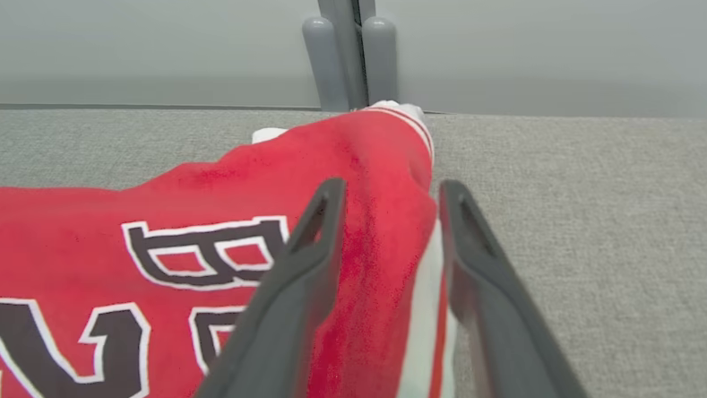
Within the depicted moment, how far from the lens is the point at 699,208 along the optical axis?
199mm

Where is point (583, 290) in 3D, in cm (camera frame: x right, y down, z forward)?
(9.9, 4.0, 18.3)

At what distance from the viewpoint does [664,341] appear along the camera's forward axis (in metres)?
0.168

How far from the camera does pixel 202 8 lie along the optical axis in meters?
0.495

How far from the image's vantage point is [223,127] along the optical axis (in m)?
0.279

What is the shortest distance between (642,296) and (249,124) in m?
0.233

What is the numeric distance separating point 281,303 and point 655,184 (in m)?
0.214

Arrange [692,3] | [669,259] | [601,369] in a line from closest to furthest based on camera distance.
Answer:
[601,369]
[669,259]
[692,3]

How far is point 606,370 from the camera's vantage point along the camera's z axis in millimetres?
165

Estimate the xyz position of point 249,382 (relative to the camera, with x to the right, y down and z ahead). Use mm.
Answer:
(-15, 27, 68)

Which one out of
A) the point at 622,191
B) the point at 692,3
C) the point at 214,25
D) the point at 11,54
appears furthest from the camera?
the point at 11,54

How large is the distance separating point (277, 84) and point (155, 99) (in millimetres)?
191

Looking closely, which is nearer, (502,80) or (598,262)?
(598,262)

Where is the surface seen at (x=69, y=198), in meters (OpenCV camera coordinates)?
(-0.124, -0.001, 0.203)

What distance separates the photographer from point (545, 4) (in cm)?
42.1

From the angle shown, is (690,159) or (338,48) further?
(338,48)

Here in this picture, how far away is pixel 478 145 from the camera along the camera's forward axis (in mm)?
243

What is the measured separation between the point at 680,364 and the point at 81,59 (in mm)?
699

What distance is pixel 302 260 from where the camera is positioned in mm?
87

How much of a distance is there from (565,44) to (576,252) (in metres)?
0.356

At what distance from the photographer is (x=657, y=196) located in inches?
8.08

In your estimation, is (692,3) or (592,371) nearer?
(592,371)

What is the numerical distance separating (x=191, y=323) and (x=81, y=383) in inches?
1.80
